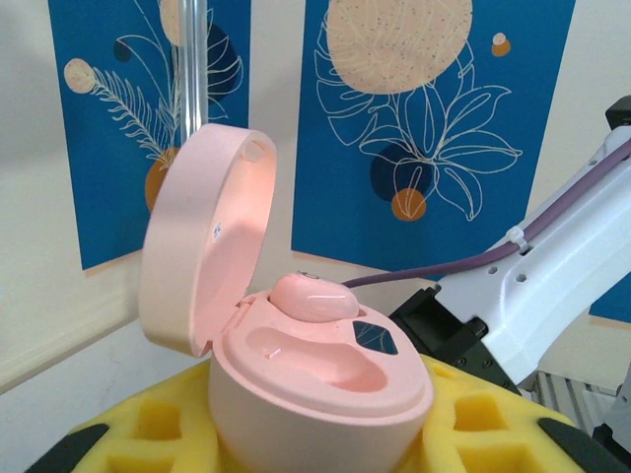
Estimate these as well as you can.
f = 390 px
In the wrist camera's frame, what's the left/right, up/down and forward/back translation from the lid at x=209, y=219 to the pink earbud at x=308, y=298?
1.5 cm to the right; 1.6 cm down; 2.2 cm forward.
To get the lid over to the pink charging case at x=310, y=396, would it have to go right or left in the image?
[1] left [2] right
2
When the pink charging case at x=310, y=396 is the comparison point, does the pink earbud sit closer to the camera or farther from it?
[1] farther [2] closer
1
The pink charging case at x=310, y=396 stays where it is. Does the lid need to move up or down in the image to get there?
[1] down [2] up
1
